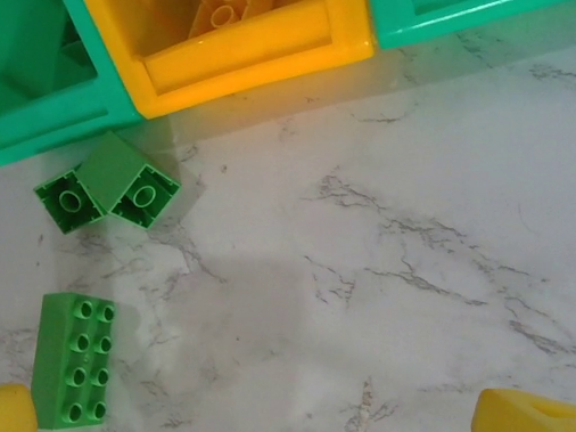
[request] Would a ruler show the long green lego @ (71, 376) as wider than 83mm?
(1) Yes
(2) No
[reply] 2
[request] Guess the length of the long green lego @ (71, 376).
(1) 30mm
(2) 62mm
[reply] 2
